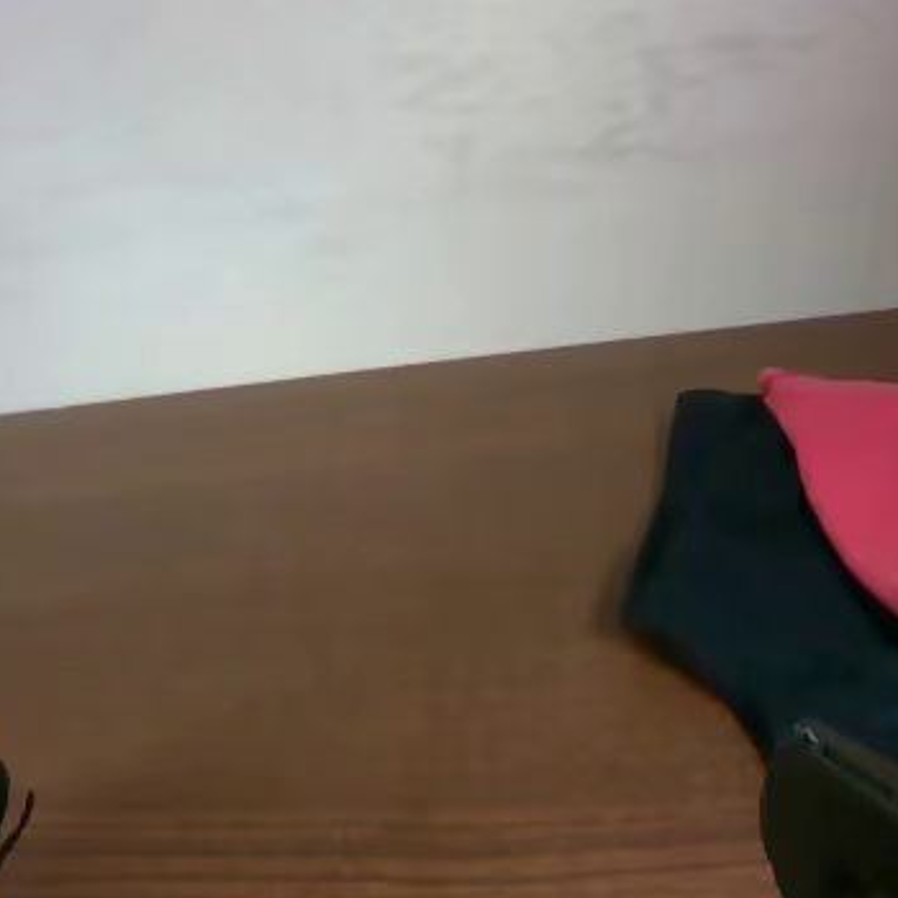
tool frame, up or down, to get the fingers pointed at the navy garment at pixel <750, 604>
down
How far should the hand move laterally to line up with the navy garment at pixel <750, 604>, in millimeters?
right 147 mm
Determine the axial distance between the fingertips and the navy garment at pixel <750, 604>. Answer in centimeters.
20.6 cm
